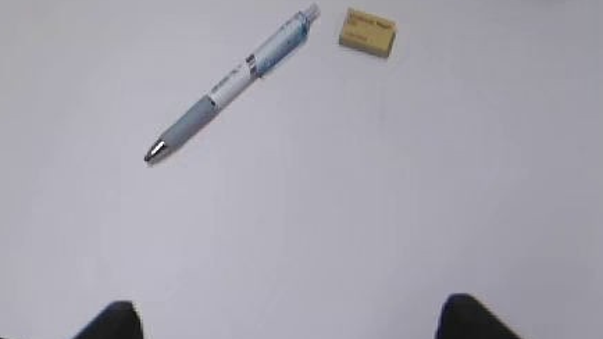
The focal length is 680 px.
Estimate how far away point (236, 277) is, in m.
0.41
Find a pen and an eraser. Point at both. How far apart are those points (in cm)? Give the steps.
Pen: at (291, 34), depth ≈ 42.5 cm
Eraser: at (364, 32), depth ≈ 42.6 cm
Difference in the image plane ≈ 4.6 cm
Depth difference = 42.6 − 42.5 = 0.1 cm
Total distance = √(difference in the image plane² + depth difference²) = √(4.6² + 0.1²) = 4.6 cm
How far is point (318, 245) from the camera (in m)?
0.41
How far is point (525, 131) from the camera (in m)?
0.43
